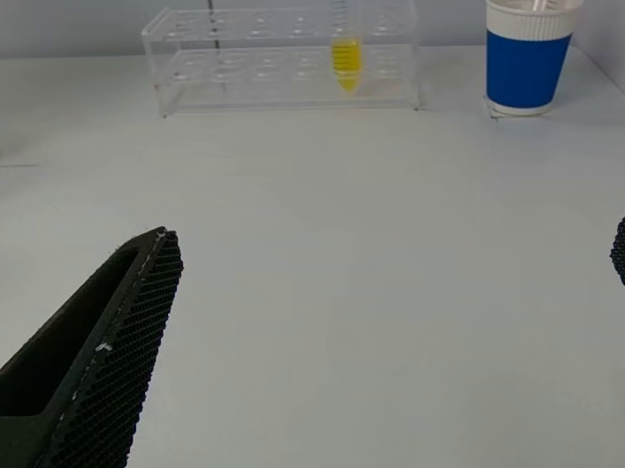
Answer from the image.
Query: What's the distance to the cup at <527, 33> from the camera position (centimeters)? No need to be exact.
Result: 45 cm
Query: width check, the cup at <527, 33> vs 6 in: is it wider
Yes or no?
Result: no
